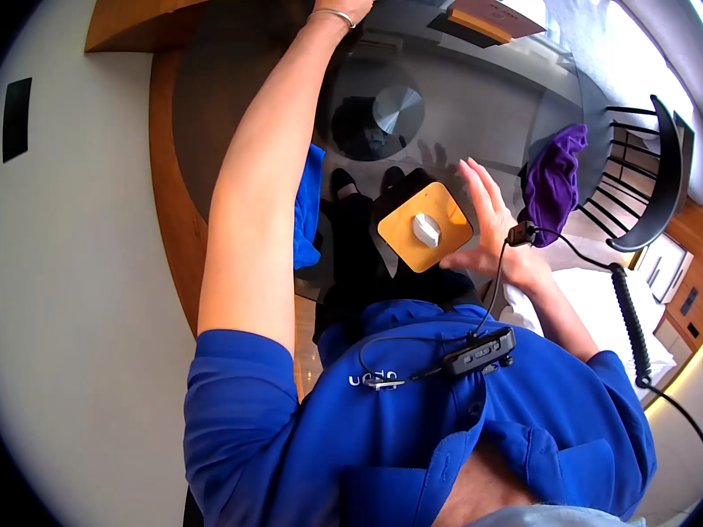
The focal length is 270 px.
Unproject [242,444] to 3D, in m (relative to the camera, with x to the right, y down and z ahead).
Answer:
(-0.065, 0.105, 0.121)

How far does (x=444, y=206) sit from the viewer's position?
33.0 centimetres

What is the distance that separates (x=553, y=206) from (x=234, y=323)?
49.1 centimetres

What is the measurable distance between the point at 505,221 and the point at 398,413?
24.7 centimetres

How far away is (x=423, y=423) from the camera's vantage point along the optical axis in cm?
15.9

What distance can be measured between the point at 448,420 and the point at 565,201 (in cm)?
42.4

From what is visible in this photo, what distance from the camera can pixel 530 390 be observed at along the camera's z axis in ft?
0.534

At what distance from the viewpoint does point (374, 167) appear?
3.534ft

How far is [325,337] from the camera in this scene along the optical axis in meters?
0.487

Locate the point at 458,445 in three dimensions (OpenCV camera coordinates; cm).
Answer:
(5.5, 10.0, 11.3)

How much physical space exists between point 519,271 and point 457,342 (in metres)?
0.123

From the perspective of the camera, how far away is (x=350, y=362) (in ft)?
0.691

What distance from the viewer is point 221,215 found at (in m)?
0.180

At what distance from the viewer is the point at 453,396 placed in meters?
0.159

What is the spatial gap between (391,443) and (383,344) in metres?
0.099

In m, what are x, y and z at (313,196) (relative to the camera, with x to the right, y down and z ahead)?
(-0.059, -0.102, 0.406)

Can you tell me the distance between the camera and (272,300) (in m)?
0.175
